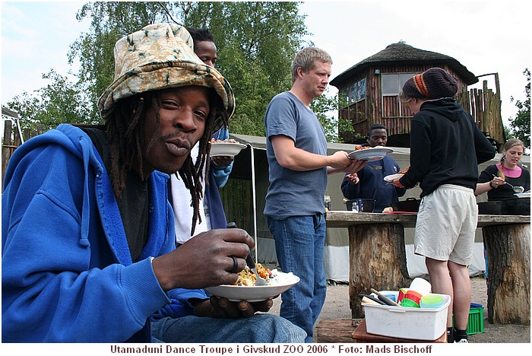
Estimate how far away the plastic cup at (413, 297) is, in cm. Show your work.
Edges: (405, 293), (420, 300)
Physical size ≈ 8.5 cm
Size in the image = √((420 − 405)² + (300 − 293)²) = 17 px
Focal length ≈ 440 px
Depth = focal length × physical size / size in the image = 440 × 8.5 / 17 = 220.0 cm
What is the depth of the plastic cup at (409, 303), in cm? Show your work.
Edges: (400, 302), (419, 305)
Physical size ≈ 9.9 cm
Size in the image = √((419 − 400)² + (305 − 302)²) = 19 px
Depth = focal length × physical size / size in the image = 440 × 9.9 / 19 = 229.3 cm
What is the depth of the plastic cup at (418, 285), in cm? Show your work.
Edges: (410, 283), (431, 291)
Physical size ≈ 12.2 cm
Size in the image = √((431 − 410)² + (291 − 283)²) = 22 px
Depth = focal length × physical size / size in the image = 440 × 12.2 / 22 = 244.0 cm
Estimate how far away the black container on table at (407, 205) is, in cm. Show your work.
Edges: (391, 204), (419, 205)
Physical size ≈ 26.2 cm
Size in the image = √((419 − 391)² + (205 − 204)²) = 28 px
Depth = focal length × physical size / size in the image = 440 × 26.2 / 28 = 411.7 cm
